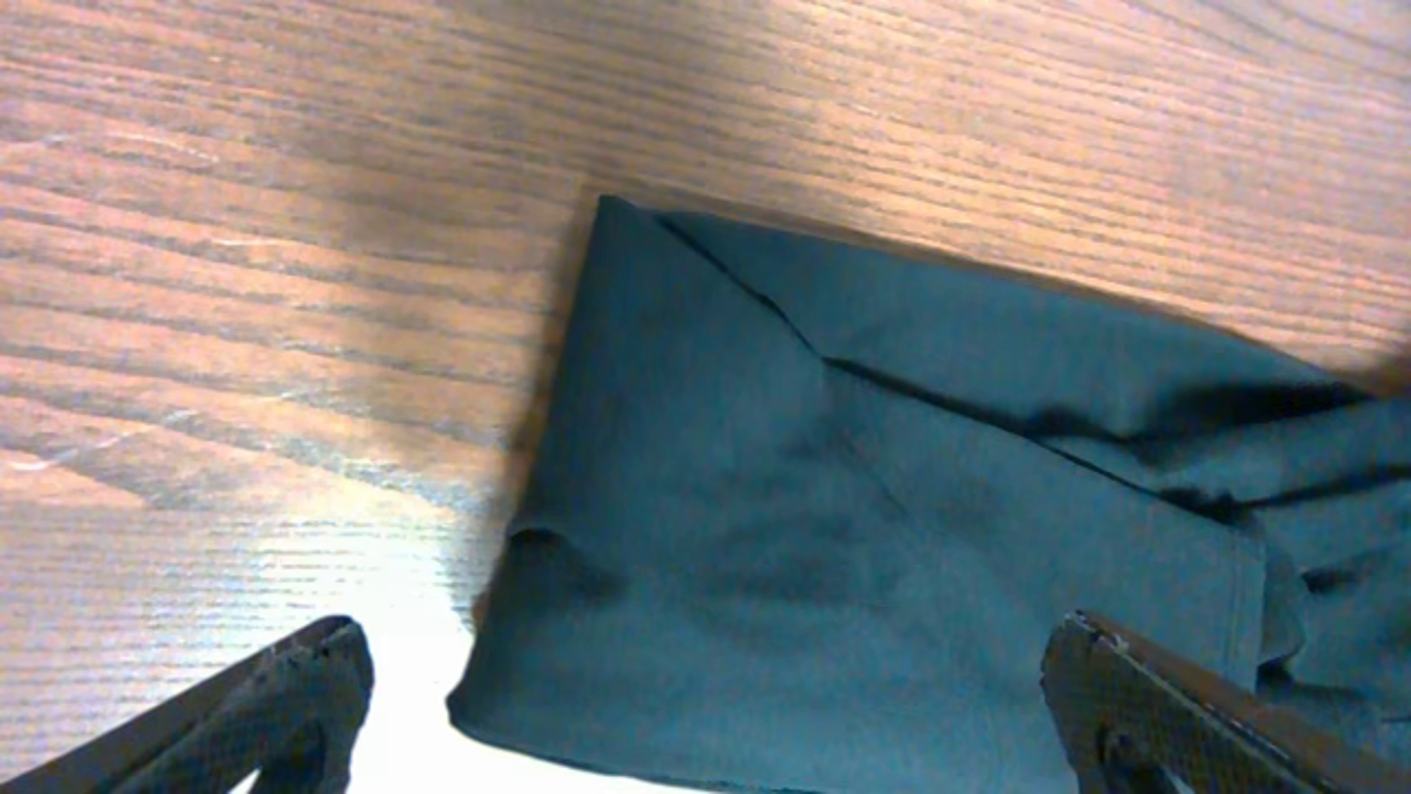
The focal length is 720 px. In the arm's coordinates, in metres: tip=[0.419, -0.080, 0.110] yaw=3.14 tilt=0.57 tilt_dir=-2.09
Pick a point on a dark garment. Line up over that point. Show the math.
Dark garment: pixel (894, 455)
Going straight down, the gripper lands at: (589, 531)
Offset right in the picture ≈ 0.097 m
Offset up in the picture ≈ 0.020 m
Picture right, in the arm's axes = (cos(yaw), sin(yaw)) = (cos(3.14), sin(3.14)) = (-1.000, 0.002)
Picture up, in the arm's axes = (-sin(yaw), cos(yaw)) = (-0.002, -1.000)
Move = offset right · picture right + offset up · picture up = 0.097 · (-1.000, 0.002) + 0.020 · (-0.002, -1.000) = (-0.097, -0.020) m
New position = tip + move = (0.419, -0.080) + (-0.097, -0.020) = (0.322, -0.100) m
Distance to move = √((-0.097)² + (-0.020)²) = 0.099 m
Lined up before the move (within 0.02 m)? 0.099 ≥ 0.02, so no
